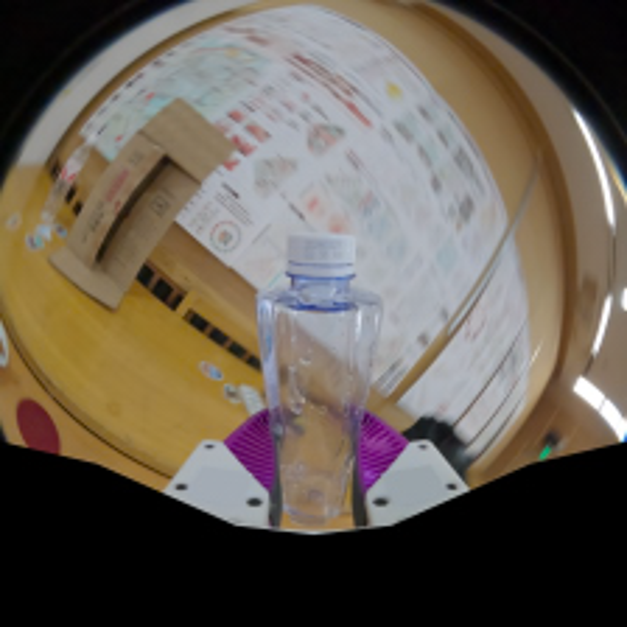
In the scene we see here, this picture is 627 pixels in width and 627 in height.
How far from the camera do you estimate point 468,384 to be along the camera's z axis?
51.73 inches

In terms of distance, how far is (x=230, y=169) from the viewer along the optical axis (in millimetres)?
552

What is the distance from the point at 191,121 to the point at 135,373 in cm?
48.7

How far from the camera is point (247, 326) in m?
0.72

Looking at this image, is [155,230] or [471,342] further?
[471,342]

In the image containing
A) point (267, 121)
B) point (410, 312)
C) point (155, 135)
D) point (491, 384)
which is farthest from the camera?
point (491, 384)

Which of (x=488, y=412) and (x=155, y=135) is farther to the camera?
(x=488, y=412)

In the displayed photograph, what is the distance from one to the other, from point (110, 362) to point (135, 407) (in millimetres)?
86

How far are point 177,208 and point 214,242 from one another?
18.2 cm

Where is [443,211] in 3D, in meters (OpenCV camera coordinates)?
(0.512, -0.400, 0.808)

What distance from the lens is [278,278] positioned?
694 mm

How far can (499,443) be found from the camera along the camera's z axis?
8.253 feet

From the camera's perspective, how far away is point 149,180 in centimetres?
37.8

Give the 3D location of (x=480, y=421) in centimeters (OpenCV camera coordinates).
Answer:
(153.5, 100.4, 169.5)

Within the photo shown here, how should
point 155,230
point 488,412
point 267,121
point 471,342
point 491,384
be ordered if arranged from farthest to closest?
point 488,412 > point 491,384 > point 471,342 > point 267,121 > point 155,230

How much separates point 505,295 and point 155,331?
169.3 cm

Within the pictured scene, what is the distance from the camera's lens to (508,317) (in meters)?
1.26

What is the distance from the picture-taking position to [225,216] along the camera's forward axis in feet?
1.93

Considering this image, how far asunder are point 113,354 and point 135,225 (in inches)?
11.25

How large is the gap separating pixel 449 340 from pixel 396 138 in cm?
91.1

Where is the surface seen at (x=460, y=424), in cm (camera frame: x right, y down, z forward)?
(114.6, 87.1, 151.1)

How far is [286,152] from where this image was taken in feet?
1.91

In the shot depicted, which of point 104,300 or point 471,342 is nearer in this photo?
point 104,300
